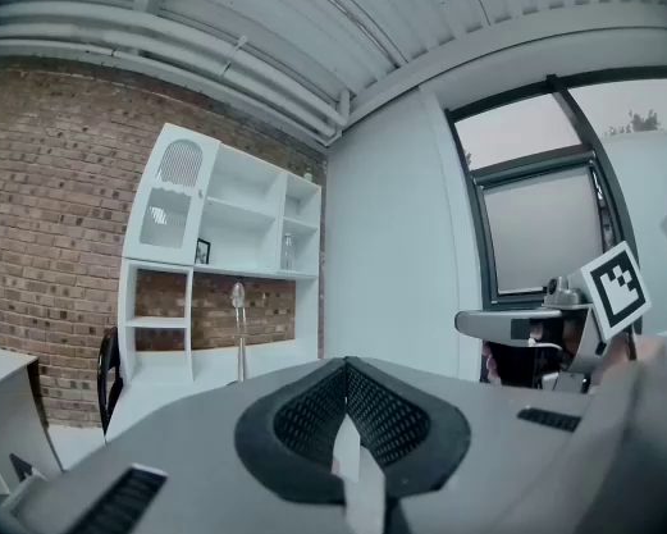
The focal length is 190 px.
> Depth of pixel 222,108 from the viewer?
Approximately 108.7 centimeters.
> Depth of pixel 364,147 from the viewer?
Approximately 145.1 centimeters.
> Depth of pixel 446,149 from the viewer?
Approximately 94.7 centimeters.
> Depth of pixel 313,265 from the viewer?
Approximately 121.4 centimeters.
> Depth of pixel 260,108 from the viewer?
Approximately 118.7 centimeters.
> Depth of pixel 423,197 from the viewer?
Approximately 105.6 centimeters.
